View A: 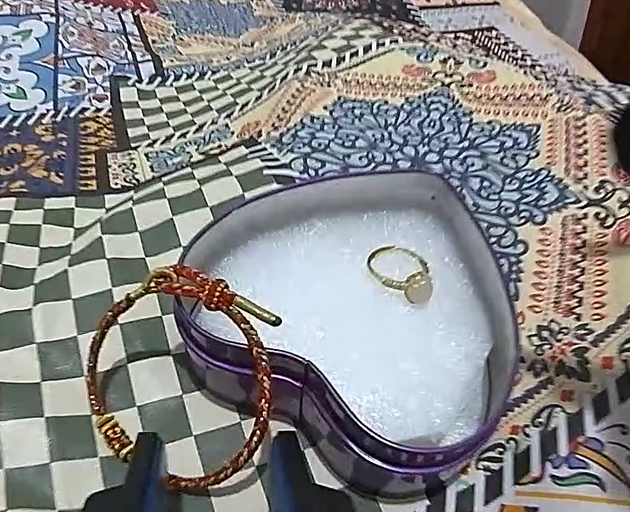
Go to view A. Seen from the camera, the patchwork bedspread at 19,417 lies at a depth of 13.0 centimetres.
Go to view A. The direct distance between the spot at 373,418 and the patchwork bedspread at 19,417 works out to 10.4 centimetres.
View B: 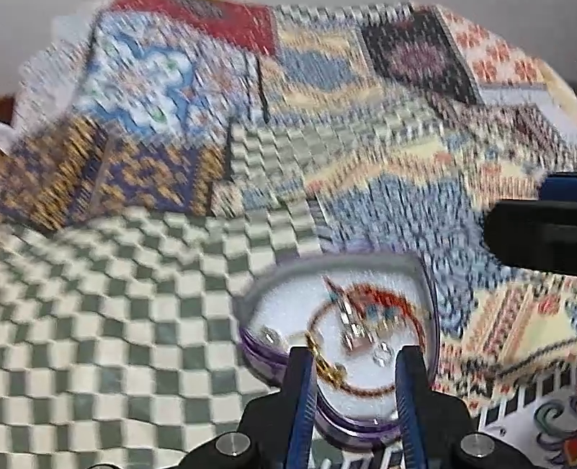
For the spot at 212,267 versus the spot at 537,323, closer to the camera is the spot at 537,323.
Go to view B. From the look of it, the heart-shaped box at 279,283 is 23.1 centimetres from the camera.
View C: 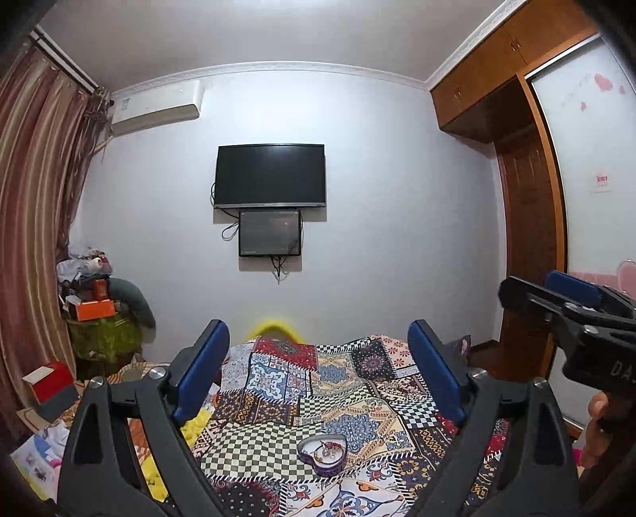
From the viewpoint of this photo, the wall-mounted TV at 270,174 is 150.6 centimetres away.
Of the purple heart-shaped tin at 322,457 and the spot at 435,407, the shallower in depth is the purple heart-shaped tin at 322,457.
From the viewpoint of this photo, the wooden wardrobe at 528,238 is 150.4 centimetres away.
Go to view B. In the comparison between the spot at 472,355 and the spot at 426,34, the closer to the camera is the spot at 472,355.
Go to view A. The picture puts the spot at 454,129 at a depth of 23.9 centimetres.
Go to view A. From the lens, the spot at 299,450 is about 11.2 centimetres away.
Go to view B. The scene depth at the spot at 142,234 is 28.3 centimetres.
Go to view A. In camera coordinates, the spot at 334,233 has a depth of 16.7 centimetres.
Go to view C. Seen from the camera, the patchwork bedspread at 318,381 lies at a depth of 75.5 centimetres.
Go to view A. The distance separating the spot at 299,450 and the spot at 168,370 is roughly 6.2 centimetres.
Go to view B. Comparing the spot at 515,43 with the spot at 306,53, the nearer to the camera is the spot at 306,53.
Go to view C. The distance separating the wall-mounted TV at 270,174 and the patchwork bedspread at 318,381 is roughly 125.5 centimetres.
